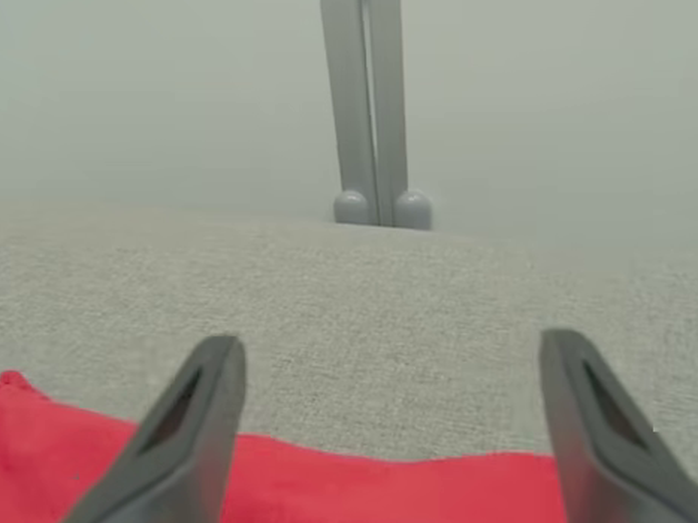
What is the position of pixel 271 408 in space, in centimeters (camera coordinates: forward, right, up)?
(30.1, -3.1, -6.1)

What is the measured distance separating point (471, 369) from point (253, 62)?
1.751 feet

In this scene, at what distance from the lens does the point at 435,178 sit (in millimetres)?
771

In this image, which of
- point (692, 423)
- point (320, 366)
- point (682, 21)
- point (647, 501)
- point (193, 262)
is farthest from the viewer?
point (682, 21)

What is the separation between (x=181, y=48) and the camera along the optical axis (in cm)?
77.8

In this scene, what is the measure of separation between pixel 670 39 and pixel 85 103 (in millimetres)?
608

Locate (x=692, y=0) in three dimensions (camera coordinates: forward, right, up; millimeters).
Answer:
(618, 288, 217)

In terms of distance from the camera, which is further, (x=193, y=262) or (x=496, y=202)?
(x=496, y=202)

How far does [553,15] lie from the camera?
0.656 metres

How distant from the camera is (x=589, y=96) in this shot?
68.1 cm

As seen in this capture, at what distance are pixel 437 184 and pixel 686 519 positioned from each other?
70.9 cm

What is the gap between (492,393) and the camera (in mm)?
298

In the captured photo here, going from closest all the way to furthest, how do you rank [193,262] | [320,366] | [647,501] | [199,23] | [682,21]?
[647,501] < [320,366] < [193,262] < [682,21] < [199,23]

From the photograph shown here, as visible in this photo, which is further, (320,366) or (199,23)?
(199,23)

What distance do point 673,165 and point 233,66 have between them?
1.455 ft

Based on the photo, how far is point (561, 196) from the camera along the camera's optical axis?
0.737 m

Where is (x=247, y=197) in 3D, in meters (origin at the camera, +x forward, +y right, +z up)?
(0.848, -0.115, 0.071)

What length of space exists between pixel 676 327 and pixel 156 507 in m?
0.309

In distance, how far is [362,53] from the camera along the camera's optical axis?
28.56 inches

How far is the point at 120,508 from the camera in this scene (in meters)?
0.076

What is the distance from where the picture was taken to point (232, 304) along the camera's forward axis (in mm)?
379

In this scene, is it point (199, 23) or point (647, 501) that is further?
point (199, 23)

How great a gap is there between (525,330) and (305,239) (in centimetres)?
15.8
